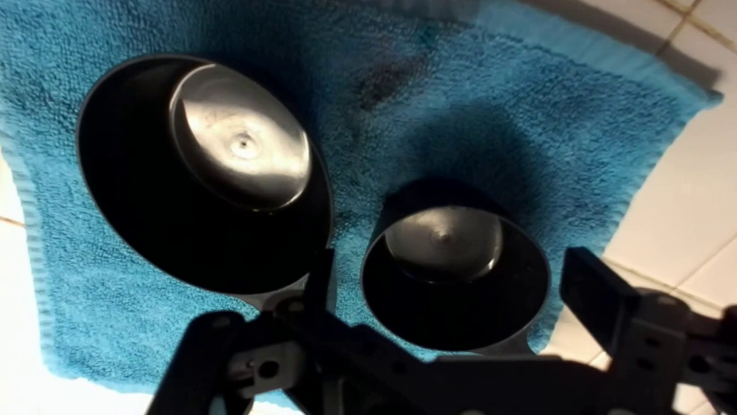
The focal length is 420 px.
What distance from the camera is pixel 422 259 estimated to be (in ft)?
0.734

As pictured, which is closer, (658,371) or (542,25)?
(658,371)

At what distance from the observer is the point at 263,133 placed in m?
0.186

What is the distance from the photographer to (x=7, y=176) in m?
0.203

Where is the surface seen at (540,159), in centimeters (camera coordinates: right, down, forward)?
(7.6, -2.3, 19.2)

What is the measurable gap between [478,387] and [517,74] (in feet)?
0.433

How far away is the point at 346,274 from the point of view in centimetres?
22.8

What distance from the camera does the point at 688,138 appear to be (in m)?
0.194

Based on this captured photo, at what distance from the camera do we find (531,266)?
7.66 inches

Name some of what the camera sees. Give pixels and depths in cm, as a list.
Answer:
- larger pot (201, 178): 19.6 cm
- blue towel (576, 126): 18.5 cm
- smaller pot (454, 279): 23.1 cm

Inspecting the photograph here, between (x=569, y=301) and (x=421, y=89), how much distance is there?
0.100 meters

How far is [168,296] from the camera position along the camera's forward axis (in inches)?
9.43

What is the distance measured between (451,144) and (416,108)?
24 millimetres

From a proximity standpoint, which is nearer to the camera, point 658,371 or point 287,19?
point 658,371

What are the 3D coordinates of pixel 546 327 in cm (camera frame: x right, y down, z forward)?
(10.6, 7.1, 25.8)

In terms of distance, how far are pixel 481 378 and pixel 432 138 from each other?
11.8 centimetres

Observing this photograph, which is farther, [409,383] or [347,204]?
[347,204]

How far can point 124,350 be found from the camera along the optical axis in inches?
10.54
